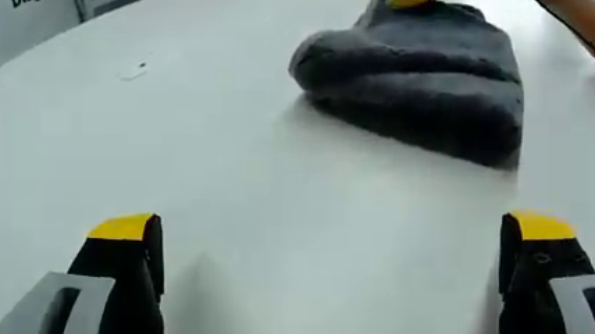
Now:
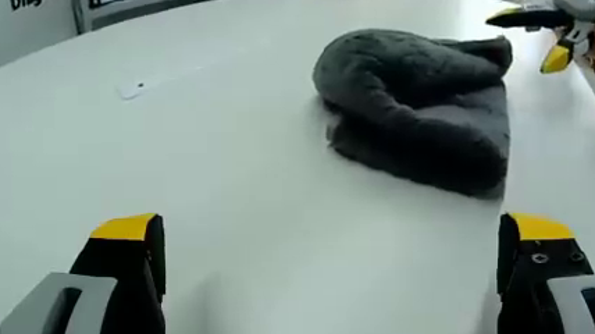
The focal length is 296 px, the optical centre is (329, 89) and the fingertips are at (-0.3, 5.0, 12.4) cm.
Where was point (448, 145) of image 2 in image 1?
[457, 115]
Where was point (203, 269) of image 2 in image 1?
[199, 251]
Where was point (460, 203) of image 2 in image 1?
[472, 175]
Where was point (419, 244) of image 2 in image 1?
[427, 220]
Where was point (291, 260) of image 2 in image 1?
[290, 240]
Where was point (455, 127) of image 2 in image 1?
[464, 96]
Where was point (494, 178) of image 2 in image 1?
[508, 147]
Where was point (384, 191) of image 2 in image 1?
[390, 164]
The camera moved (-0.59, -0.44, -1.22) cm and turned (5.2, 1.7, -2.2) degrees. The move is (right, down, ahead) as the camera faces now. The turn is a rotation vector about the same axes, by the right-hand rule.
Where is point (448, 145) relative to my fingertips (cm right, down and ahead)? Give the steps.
Match in image 1: (457, 115)
Lens distortion: small
Without the rotation = (457, 115) rotated by (-5.2, -1.7, 2.2) degrees = (447, 147)
Parallax in y = 147 − 145 = 2 px, too small to triangulate
Depth ≈ 19.6 cm
Right of the camera ≈ 8.5 cm
Down from the camera ≈ 4.0 cm
Offset = (right, down, depth) − fingertips = (8.5, 4.0, 19.6) − (-0.3, 5.0, 12.4) = (8.8, -1.0, 7.2) cm
Between the fingers? no
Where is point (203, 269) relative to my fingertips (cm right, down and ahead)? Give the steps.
Match in image 1: (199, 251)
Lens distortion: large, but it mostly cancels out here
Without the rotation = (199, 251) rotated by (-5.2, -1.7, 2.2) degrees = (174, 285)
Parallax in x = 174 − 203 = -29 px
Pixels from centre = 174 − 329 = -155 px
Depth = (focal length × move right − pixels from centre × move ahead) / parallax = (296 × (-0.59) − (-155) × (-1.22)) / (-29) = (-174.64 − 189.1) / (-29) = -363.74 / (-29) = 12.5 cm
Right of the camera ≈ -6.6 cm
Down from the camera ≈ 9.5 cm
Offset = (right, down, depth) − fingertips = (-6.6, 9.5, 12.5) − (-0.3, 5.0, 12.4) = (-6.3, 4.5, 0.1) cm
Between the fingers? no
